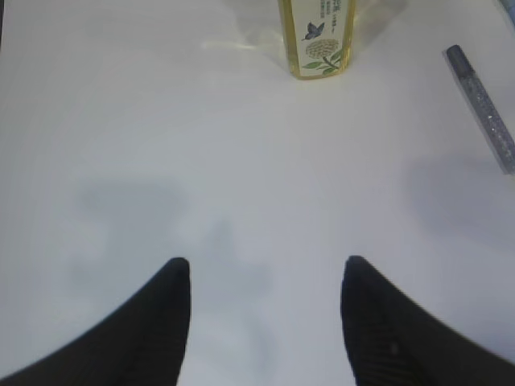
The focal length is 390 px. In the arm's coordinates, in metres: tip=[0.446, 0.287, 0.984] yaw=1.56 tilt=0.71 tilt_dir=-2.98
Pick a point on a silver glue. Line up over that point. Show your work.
Silver glue: pixel (483, 108)
Spot straight below the gripper: (299, 304)
Error right in the picture ≈ 0.165 m
Error up in the picture ≈ 0.167 m
Picture right, in the arm's axes = (cos(yaw), sin(yaw)) = (cos(1.56), sin(1.56)) = (0.011, 1.000)
Picture up, in the arm's axes = (-sin(yaw), cos(yaw)) = (-1.000, 0.011)
Move = error right * picture right + error up * picture up = 0.165 * (0.011, 1.000) + 0.167 * (-1.000, 0.011) = (-0.165, 0.167) m
Target = tip + move = (0.446, 0.287) + (-0.165, 0.167) = (0.281, 0.454) m
Distance to move = sqrt((-0.165)^2 + 0.167^2) = 0.235 m
Lined up already (within 0.02 m)? 0.235 >= 0.02, so no
